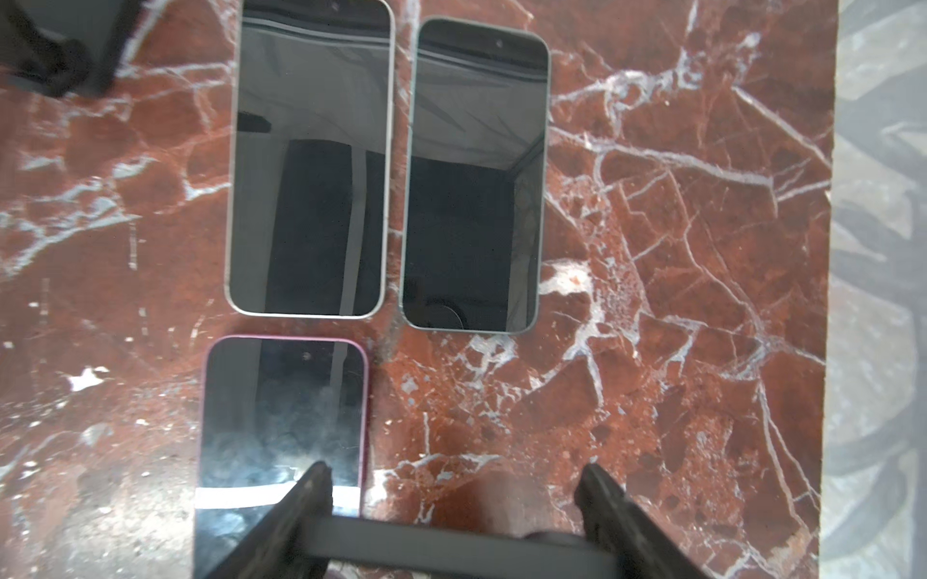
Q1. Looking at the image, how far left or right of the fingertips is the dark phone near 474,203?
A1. right by 1.4 cm

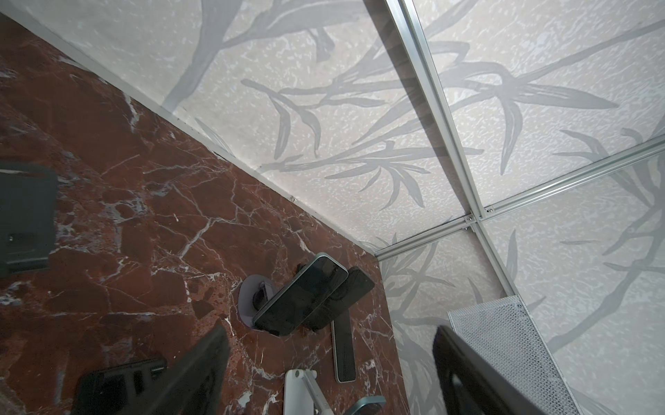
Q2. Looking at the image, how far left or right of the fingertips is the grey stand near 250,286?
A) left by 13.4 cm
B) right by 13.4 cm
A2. A

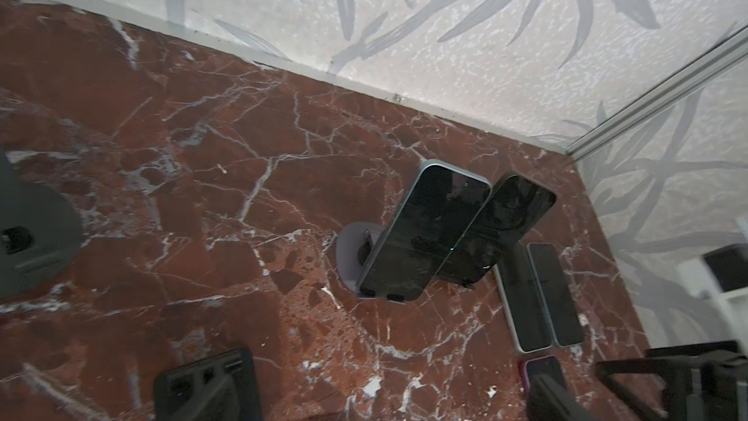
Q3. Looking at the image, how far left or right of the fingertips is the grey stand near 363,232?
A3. left by 1.9 cm

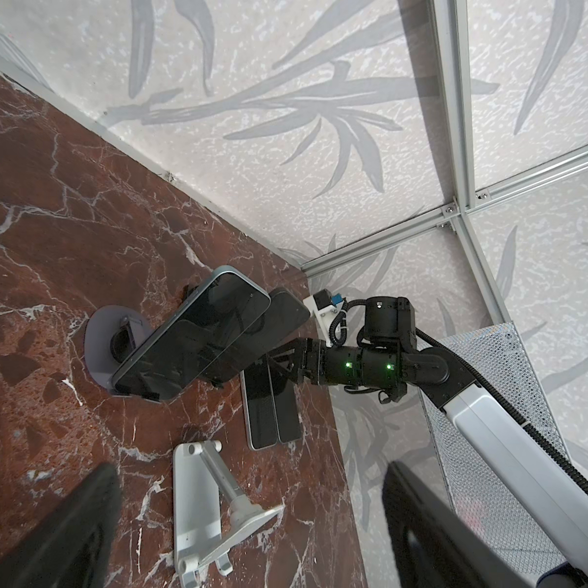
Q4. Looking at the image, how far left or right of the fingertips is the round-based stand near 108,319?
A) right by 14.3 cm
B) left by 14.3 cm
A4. B

